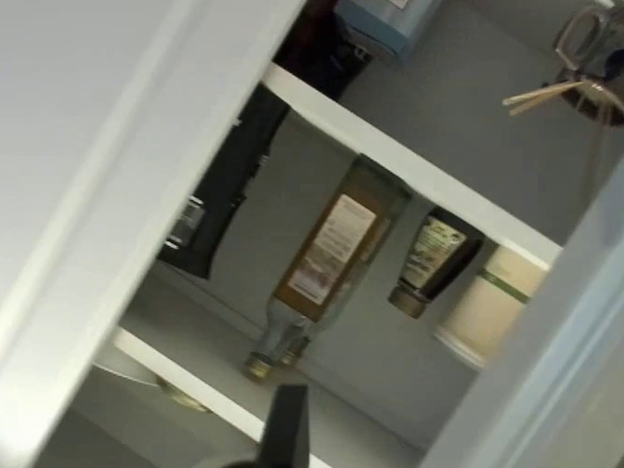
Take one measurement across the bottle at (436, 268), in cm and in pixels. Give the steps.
Actual size: about 6.2 cm
Endpoints: (408, 250), (454, 279)
Apparent size = sqrt((454 - 408)^2 + (279 - 250)^2) = 54 px
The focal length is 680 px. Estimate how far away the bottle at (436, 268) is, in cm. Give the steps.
Depth = focal length * actual size / apparent size = 680 * 6.2 / 54 = 78.1 cm
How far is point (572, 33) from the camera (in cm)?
66.2
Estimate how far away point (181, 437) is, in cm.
106.8
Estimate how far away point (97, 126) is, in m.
0.52
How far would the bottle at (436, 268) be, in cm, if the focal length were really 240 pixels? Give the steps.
Depth = focal length * actual size / apparent size = 240 * 6.2 / 54 = 27.6 cm
